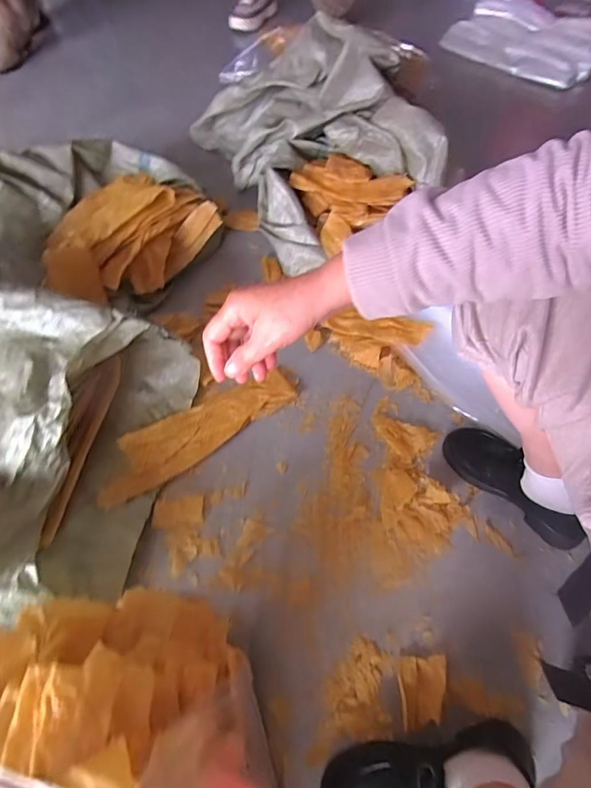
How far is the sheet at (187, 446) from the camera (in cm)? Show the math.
Edges: (100, 492), (297, 396)
True size ≈ 38.1 cm
Size in the image = √((297 − 100)² + (492 − 396)²) = 219 px
Focal length ≈ 430 px
Depth = focal length × true size / size in the image = 430 × 38.1 / 219 = 74.8 cm
